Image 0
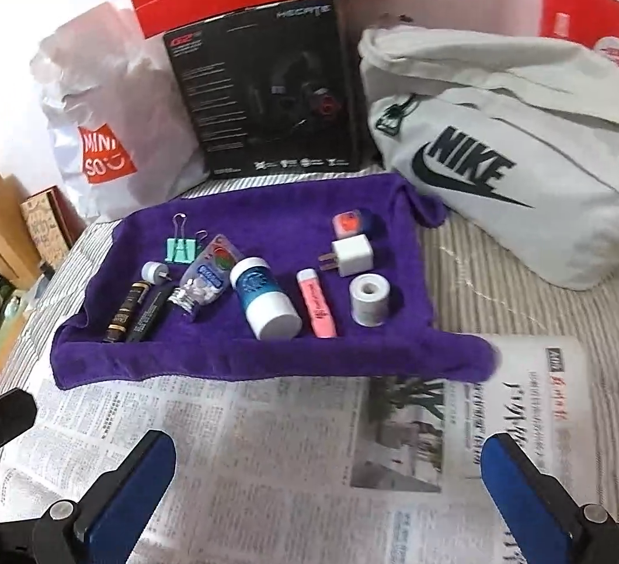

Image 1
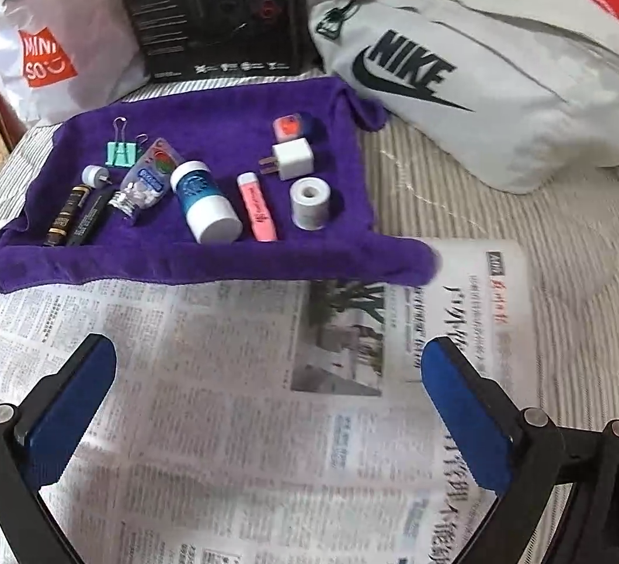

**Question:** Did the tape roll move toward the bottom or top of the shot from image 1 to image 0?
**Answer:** Bottom

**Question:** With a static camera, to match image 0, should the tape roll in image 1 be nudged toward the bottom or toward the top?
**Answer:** Toward the bottom

